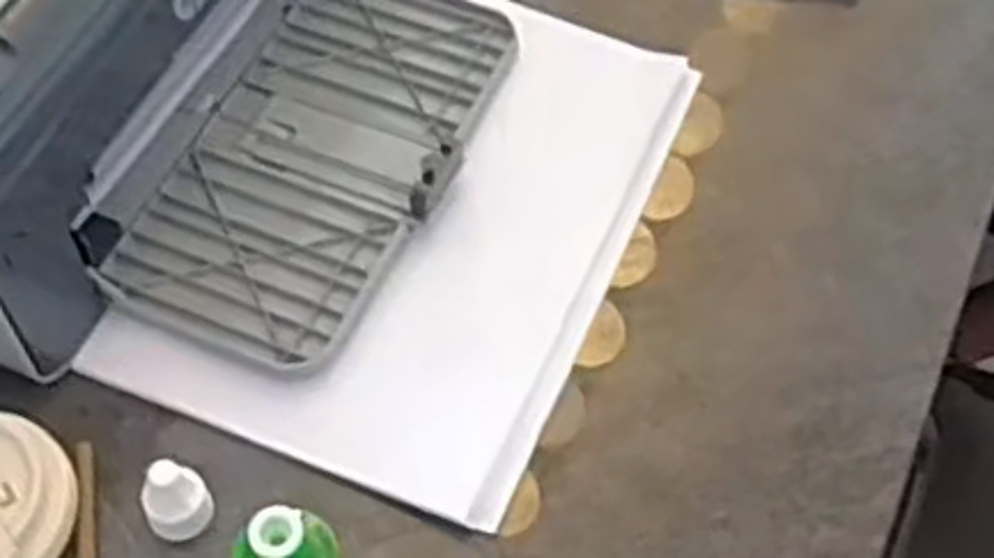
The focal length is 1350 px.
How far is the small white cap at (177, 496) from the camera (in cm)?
57.9
